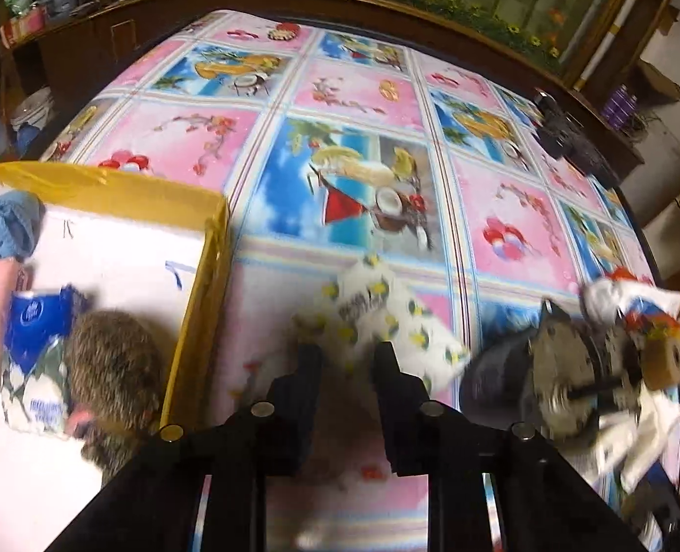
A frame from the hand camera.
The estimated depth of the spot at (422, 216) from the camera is 202 mm.
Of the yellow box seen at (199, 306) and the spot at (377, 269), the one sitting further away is the spot at (377, 269).
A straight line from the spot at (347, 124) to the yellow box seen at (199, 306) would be 200 mm long.
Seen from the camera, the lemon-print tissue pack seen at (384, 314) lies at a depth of 154 mm.
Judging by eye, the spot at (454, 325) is 167 mm from the camera.
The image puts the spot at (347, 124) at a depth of 237 mm.
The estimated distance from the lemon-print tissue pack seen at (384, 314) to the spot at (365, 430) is 59 mm.
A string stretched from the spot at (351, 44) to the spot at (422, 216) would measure 335 mm.
